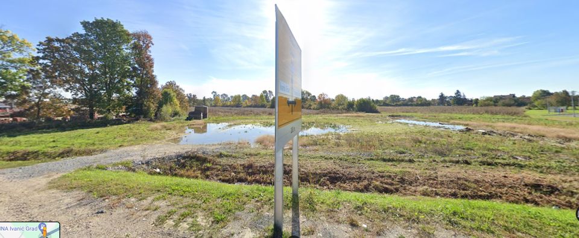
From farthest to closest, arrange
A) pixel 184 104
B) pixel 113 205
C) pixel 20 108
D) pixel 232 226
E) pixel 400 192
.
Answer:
1. pixel 184 104
2. pixel 20 108
3. pixel 400 192
4. pixel 113 205
5. pixel 232 226

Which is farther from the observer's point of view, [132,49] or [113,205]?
[132,49]

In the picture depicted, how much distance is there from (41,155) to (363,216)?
51.5 ft

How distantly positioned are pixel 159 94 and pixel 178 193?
3174 cm

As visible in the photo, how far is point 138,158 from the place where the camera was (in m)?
9.35

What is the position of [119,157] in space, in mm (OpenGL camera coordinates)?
(-8168, -1850, -9516)

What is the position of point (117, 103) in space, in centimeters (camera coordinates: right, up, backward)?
(-2293, 210, -2653)

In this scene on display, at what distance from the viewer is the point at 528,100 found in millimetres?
65438

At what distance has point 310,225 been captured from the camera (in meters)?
3.48

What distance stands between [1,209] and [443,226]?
869 centimetres

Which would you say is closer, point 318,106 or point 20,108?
point 20,108

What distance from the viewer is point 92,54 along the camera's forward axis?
78.5 ft

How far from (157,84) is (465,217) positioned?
121 ft

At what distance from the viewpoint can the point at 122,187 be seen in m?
5.14

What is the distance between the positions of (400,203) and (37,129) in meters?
29.5

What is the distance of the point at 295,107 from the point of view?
4.09 meters

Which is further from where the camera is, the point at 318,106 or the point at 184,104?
the point at 318,106

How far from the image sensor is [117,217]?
12.0 ft

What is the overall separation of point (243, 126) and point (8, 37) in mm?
21288

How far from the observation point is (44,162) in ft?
28.6

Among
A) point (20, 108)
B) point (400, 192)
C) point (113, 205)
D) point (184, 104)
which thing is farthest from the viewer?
point (184, 104)

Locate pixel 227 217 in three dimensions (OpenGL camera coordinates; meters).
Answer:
(-1.16, -1.84, -3.71)

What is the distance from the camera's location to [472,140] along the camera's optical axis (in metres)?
13.6
